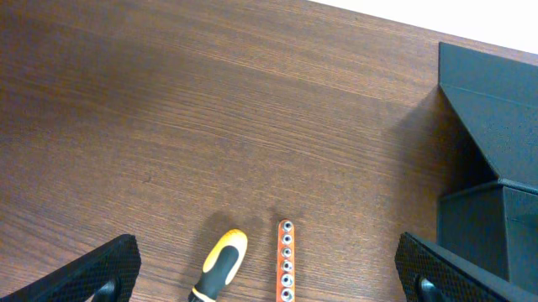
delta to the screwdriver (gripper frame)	39 mm to the left, 122 mm down and 110 mm forward
